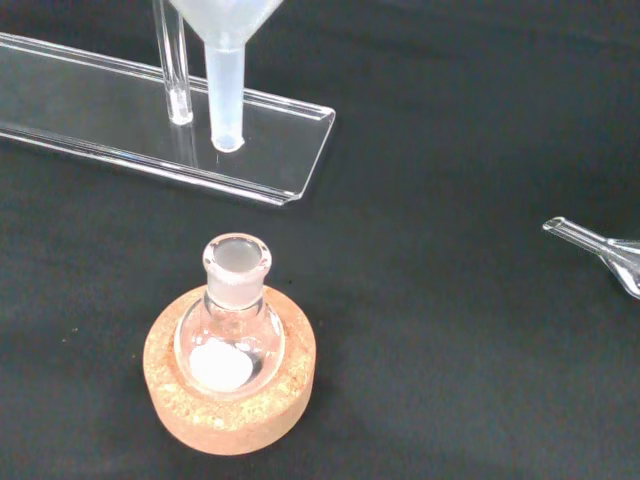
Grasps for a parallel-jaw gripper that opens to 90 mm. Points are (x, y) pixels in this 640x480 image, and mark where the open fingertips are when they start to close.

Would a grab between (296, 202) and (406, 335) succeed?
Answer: No

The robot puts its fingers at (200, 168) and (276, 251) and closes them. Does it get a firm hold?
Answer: No

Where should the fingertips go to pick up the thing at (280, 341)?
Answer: [[175, 294], [289, 279]]

